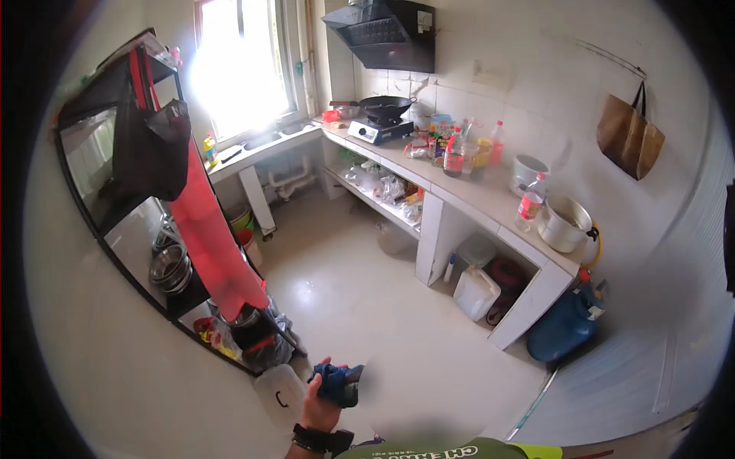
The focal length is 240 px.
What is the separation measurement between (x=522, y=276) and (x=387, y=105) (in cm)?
142.5

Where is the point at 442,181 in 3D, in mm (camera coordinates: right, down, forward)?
(308, -294, 1168)

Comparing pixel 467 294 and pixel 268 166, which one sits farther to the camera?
pixel 268 166

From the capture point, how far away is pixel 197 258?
0.540 meters

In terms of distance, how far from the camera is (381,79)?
1.580 metres

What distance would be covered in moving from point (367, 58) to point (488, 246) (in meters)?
1.607

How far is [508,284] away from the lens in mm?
1372

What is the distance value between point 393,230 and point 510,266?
2.874ft

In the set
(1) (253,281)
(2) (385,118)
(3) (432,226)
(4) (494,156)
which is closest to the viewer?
(1) (253,281)

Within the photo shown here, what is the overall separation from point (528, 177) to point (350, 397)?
1.101m

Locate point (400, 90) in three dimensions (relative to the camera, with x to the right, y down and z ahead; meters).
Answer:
(0.134, -1.111, 1.504)

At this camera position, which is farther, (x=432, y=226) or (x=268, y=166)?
(x=268, y=166)

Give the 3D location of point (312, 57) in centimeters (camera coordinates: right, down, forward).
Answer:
(-62.8, -162.7, 158.0)

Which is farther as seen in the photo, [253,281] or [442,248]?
[442,248]

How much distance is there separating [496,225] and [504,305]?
0.857 meters

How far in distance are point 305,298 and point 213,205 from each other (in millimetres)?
1238

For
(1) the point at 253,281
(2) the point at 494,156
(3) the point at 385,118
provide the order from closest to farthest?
(1) the point at 253,281 → (2) the point at 494,156 → (3) the point at 385,118

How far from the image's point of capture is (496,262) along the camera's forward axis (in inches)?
55.78

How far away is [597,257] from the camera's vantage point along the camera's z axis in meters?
0.860

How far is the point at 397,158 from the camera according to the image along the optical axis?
1.319m

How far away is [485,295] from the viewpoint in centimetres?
122.9

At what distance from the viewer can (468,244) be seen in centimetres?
152.8

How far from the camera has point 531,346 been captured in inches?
43.28
